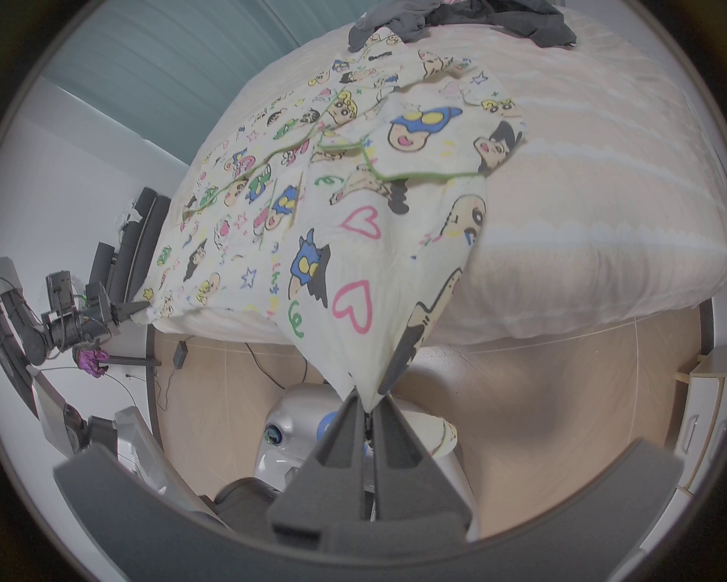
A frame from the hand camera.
**Question:** Point (504, 139) — depth? A rough figure will do.
**Answer:** Around 10 centimetres.

**Question:** Point (479, 194) — depth? A rough figure will do.
**Answer:** Around 10 centimetres.

**Question:** Point (384, 282) — depth? A rough figure will do.
**Answer:** Around 10 centimetres.

**Question:** Point (521, 385) — depth? A rough figure will do.
**Answer:** Around 44 centimetres.

**Question:** Point (508, 279) — depth? A rough figure will do.
**Answer:** Around 11 centimetres.

**Question:** Point (358, 122) — depth? A rough figure will do.
**Answer:** Around 17 centimetres.

**Question:** Estimate how far from the lens point (319, 238) is. A rough figure will do.
**Answer:** Around 12 centimetres.

